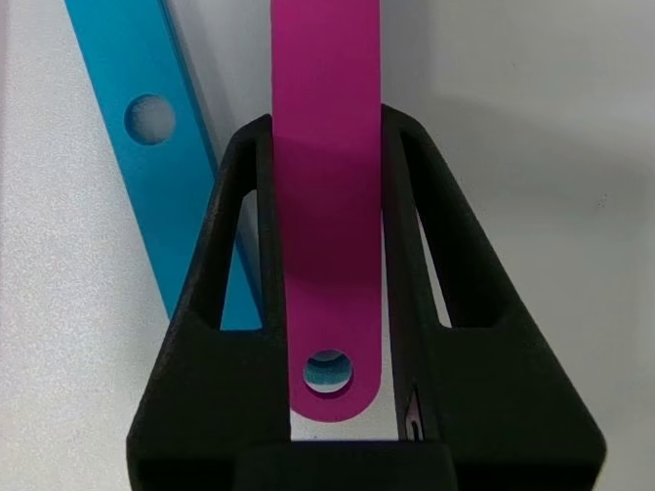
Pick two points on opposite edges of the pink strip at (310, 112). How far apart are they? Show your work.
True size ~ 1.9 cm
Opposite edges: (272, 113), (381, 112)
Size in the image = sqrt((381 - 272)**2 + (113 - 112)**2) = 109 px
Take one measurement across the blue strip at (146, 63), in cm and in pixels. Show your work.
True size ~ 1.9 cm
Opposite edges: (91, 82), (183, 52)
Size in the image = sqrt((183 - 91)**2 + (82 - 52)**2) = 97 px
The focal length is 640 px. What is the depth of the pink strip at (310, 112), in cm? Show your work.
Distance = focal length * true size / size in the image = 640 * 1.9 / 109 = 11.2 cm
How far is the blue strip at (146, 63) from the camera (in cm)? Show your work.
Distance = focal length * true size / size in the image = 640 * 1.9 / 97 = 12.5 cm
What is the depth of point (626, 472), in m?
0.13
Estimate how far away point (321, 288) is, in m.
0.12
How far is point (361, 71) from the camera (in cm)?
11.3
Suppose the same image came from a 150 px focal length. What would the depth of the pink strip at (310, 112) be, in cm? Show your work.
Distance = focal length * true size / size in the image = 150 * 1.9 / 109 = 2.6 cm
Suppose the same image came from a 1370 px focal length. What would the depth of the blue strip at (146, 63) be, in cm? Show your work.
Distance = focal length * true size / size in the image = 1370 * 1.9 / 97 = 26.8 cm
